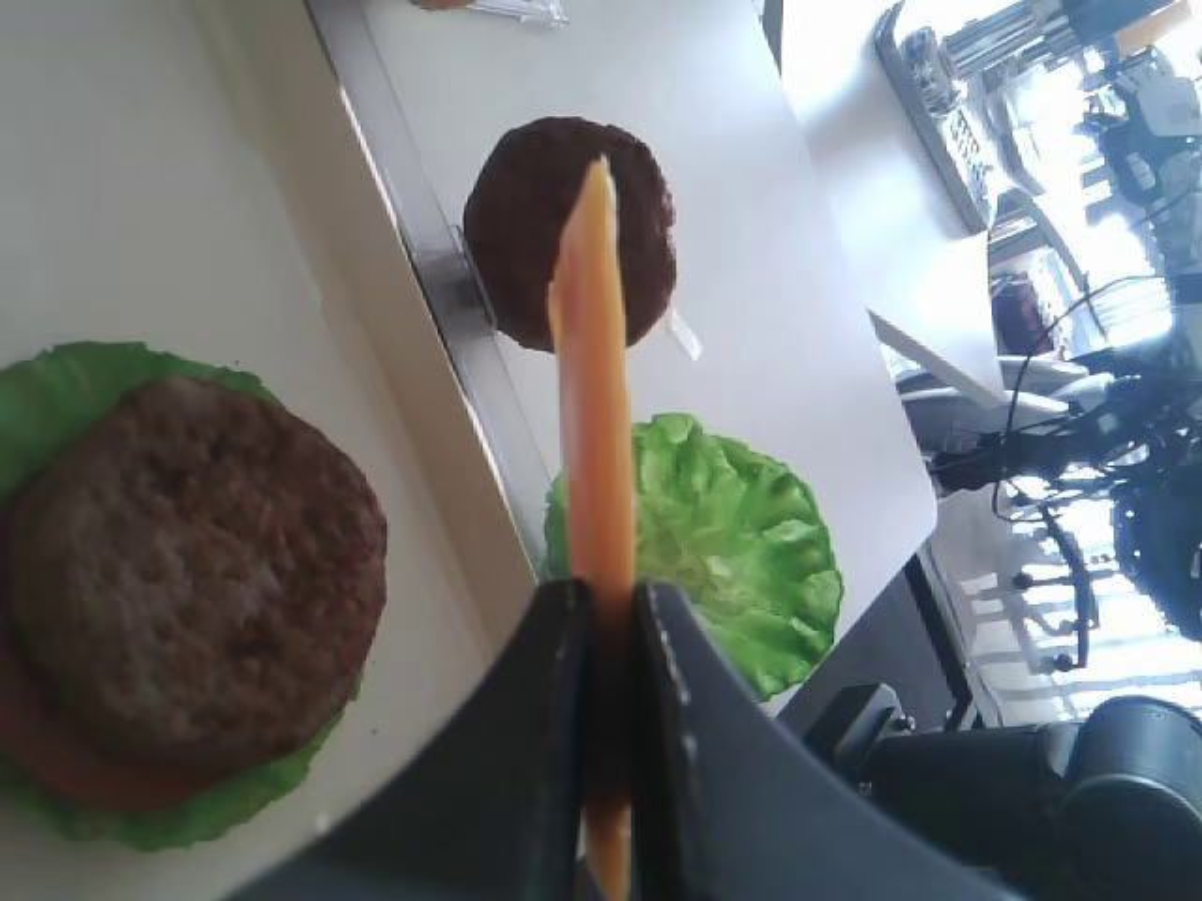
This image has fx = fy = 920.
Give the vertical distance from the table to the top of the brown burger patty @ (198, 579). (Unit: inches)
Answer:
1.9
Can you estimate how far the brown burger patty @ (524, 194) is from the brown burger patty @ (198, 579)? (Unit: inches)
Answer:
6.9
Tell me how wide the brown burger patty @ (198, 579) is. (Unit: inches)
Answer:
3.3
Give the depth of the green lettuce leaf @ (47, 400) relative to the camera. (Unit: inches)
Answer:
8.3
